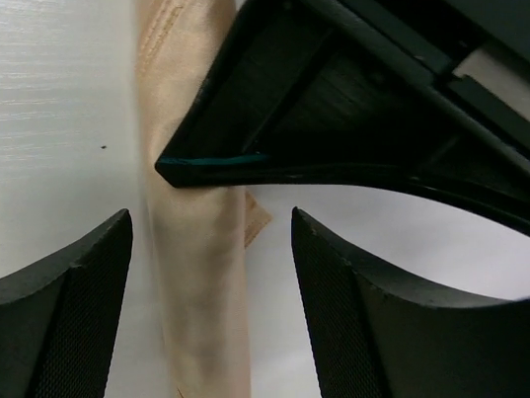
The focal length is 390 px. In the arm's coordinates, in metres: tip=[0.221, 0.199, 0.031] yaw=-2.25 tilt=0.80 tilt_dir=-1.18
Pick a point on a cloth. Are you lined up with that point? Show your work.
Cloth: at (203, 227)
Where the gripper would land if lowered vertically: (205, 213)
Offset right in the image: about -0.001 m
Offset up in the image: about -0.006 m
Image right, in the arm's axes = (cos(yaw), sin(yaw)) = (cos(-2.25), sin(-2.25)) = (-0.628, -0.778)
Image up, in the arm's axes = (-sin(yaw), cos(yaw)) = (0.778, -0.628)
Move = offset right * image right + offset up * image up = -0.001 * (-0.628, -0.778) + (-0.006) * (0.778, -0.628) = (-0.004, 0.005) m
Goal = tip + move = (0.221, 0.199) + (-0.004, 0.005) = (0.217, 0.204) m
Distance to move = sqrt((-0.004)^2 + 0.005^2) = 0.006 m
Lined up (within 0.02 m)? 0.006 < 0.02, so yes
